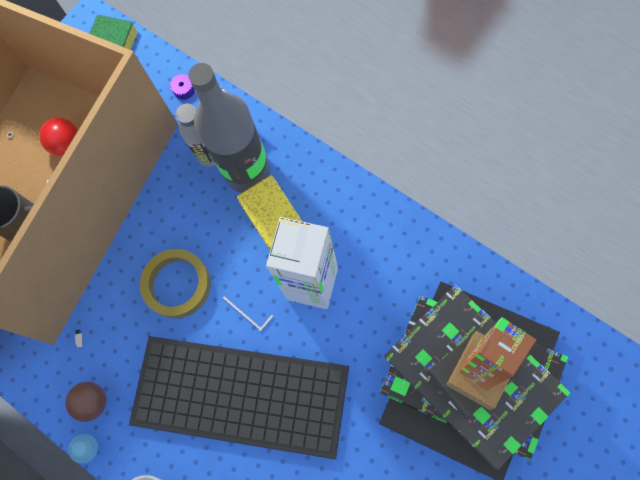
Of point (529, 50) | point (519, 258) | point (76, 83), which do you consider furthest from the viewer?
point (529, 50)

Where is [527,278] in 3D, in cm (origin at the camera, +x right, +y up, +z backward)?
(30.5, -5.7, -102.6)

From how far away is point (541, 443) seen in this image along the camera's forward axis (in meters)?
0.96

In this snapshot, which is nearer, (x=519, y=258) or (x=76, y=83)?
(x=76, y=83)

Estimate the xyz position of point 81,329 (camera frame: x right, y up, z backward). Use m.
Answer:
(-0.362, -0.136, -1.060)

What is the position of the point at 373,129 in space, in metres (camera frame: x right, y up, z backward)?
(0.142, 0.293, -1.849)

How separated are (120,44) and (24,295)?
468 millimetres

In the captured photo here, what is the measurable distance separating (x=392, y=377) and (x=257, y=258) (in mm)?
278

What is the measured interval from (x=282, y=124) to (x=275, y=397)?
434 millimetres

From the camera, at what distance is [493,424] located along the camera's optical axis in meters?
0.90

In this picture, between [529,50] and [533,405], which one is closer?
[533,405]

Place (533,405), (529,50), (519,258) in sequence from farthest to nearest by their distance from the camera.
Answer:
(529,50), (519,258), (533,405)

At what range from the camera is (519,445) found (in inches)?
35.19

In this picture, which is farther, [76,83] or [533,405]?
[76,83]

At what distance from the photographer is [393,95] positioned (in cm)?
187.3

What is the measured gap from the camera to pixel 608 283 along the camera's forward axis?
5.519 ft

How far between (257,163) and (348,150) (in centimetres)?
83.6

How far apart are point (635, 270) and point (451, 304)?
0.94 metres

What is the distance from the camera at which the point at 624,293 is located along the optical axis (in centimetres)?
167.2

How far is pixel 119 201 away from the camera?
3.499 feet

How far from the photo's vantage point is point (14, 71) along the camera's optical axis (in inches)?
45.95

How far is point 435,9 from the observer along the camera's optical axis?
1.94 meters

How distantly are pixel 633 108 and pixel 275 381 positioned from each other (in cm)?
131.0
